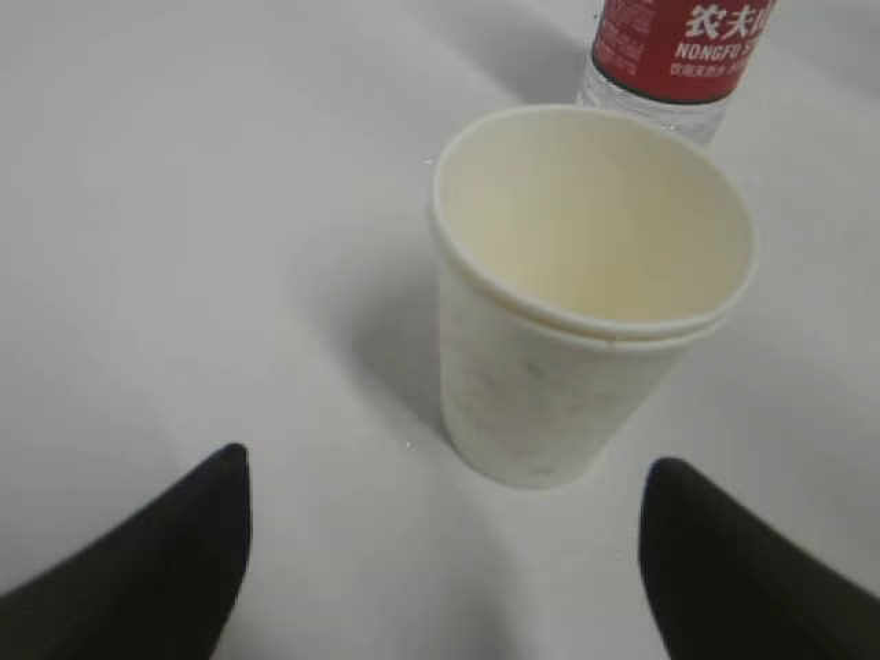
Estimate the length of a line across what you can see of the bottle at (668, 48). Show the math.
Real span: about 6.1 cm
Endpoints: (599, 25), (741, 74)
Span in the image = sqrt((741 - 599)^2 + (74 - 25)^2) = 150 px
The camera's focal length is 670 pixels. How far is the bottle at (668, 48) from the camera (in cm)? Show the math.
Distance from the camera = focal length * real span / span in the image = 670 * 6.1 / 150 = 27.2 cm
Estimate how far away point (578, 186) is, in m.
0.180
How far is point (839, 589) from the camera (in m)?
0.080
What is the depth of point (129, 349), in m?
0.210
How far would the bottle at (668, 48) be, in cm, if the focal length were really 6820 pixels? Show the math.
Distance from the camera = focal length * real span / span in the image = 6820 * 6.1 / 150 = 277.3 cm
